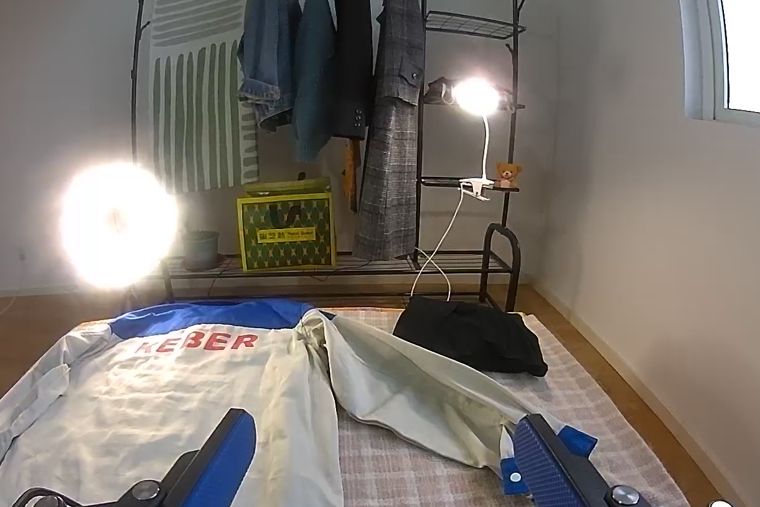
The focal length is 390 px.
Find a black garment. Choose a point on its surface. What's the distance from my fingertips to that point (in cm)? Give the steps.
Where the fingertips would meet: at (382, 414), depth ≈ 12.9 cm
Black garment: at (483, 337), depth ≈ 68.4 cm
Forward = object depth - fingertip depth = 68.4 - 12.9 = 55.5 cm
Right of the fingertips ≈ 18.9 cm
Down from the fingertips ≈ 1.6 cm
Total distance = sqrt(forward^2 + right^2 + down^2) = sqrt(55.5^2 + 18.9^2 + 1.6^2) = 58.7 cm
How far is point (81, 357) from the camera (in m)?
0.590
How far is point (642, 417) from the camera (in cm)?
96.8
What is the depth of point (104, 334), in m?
0.656
